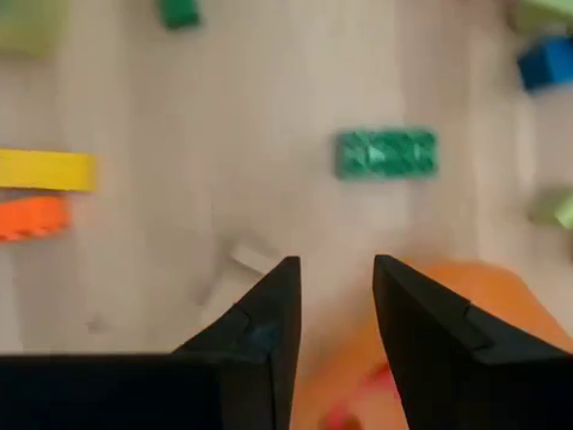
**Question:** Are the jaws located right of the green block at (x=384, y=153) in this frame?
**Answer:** No

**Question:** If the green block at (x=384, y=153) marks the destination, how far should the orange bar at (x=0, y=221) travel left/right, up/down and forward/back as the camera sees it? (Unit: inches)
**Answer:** Right: 9.5 inches, up: 1.7 inches, forward: 0.6 inches

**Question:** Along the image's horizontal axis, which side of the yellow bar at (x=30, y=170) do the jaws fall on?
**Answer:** Right

